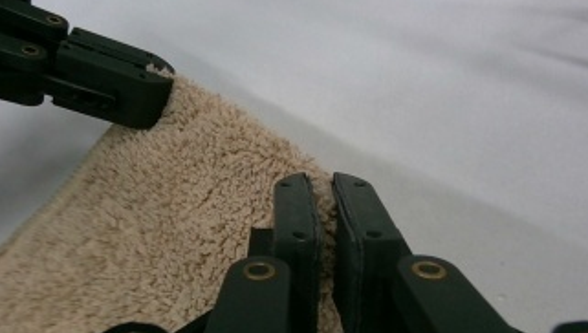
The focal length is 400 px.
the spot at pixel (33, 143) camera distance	21.1 cm
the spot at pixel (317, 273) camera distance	7.7 cm
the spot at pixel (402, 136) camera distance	14.7 cm
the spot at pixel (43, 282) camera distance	12.9 cm
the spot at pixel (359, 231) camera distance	7.7 cm
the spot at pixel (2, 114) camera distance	23.5 cm
